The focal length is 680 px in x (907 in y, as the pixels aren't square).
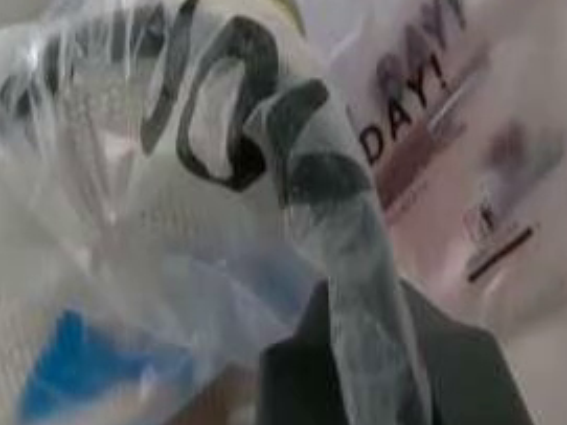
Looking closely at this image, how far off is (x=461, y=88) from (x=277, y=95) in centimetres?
21.5

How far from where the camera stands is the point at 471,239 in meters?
0.346

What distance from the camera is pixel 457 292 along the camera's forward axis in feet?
1.177

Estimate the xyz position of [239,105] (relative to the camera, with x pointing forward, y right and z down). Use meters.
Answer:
(0.131, -0.008, -0.015)

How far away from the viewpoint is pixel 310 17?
0.332 m

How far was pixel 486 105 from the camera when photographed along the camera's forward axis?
322mm

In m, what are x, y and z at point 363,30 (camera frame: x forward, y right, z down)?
(0.326, 0.037, -0.063)

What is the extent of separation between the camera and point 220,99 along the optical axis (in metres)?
0.134

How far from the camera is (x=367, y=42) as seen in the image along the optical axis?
32.8 centimetres

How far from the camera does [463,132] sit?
1.084 ft

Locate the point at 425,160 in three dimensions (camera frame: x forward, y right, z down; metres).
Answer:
(0.340, 0.071, -0.019)

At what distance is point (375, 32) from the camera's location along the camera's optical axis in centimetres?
32.5

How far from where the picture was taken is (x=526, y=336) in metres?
0.401

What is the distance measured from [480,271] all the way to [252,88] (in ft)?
0.809
